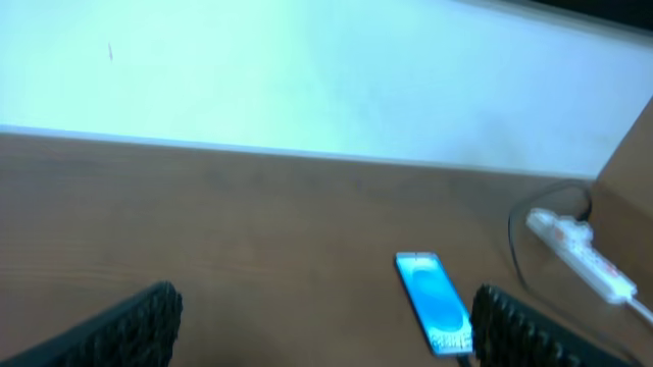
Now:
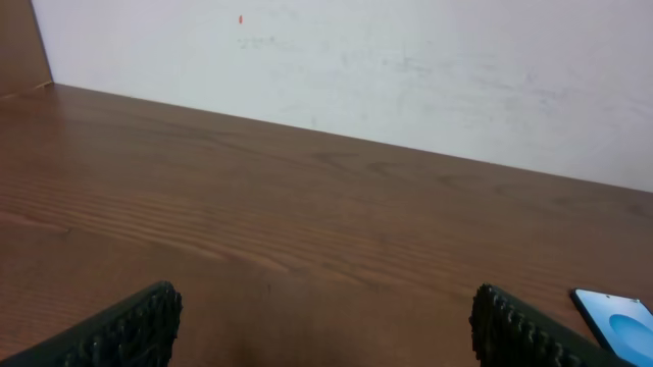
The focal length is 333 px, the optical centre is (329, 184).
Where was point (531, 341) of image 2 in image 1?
on the gripper
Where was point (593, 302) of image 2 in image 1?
[405, 264]
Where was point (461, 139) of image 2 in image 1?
[330, 141]
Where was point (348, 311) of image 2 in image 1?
[231, 304]
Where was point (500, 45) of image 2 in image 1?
[348, 67]
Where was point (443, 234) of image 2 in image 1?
[309, 230]
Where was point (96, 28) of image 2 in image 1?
out of view
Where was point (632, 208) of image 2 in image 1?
[453, 183]
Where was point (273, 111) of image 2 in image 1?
[159, 131]
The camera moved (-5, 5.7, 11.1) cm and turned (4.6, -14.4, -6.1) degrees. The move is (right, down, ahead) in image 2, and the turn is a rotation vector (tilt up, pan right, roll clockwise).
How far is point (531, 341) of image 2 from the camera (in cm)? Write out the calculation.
Same point in image 1: it moves with the camera, so can't triangulate
Depth by eye ≈ 6.9 cm
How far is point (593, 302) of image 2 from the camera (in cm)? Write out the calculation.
Same point in image 1: (405, 264)
Lens distortion: small
With the camera's turn undone = (405, 264) rotated by (-4.6, 14.4, 6.1) degrees = (492, 316)
Disparity in x = 492 − 593 = -101 px
Pixels from centre = 492 − 329 = 163 px
Depth = (focal length × move right − pixels from centre × move ahead) / disparity = (333 × (-5) − 163 × 11.1) / (-101) = (-1665 − 1809.3) / (-101) = -3474.3 / (-101) = 34.4 cm
